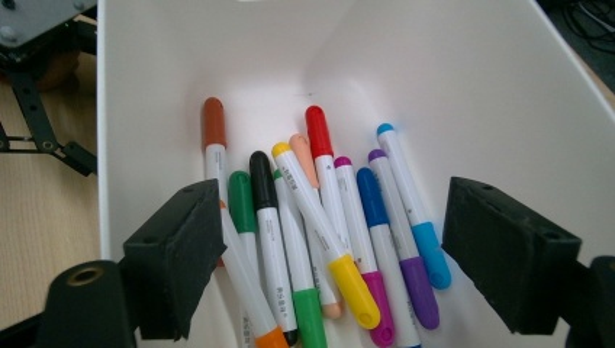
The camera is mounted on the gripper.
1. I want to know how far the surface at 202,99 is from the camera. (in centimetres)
approximately 25.2 cm
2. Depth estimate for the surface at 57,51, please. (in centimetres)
approximately 20.6 cm
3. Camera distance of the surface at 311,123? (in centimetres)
approximately 25.0 cm
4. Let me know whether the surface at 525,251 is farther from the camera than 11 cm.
no
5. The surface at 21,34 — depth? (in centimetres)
approximately 14.5 cm
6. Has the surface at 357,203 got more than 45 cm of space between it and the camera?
no
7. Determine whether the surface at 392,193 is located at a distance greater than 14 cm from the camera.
yes
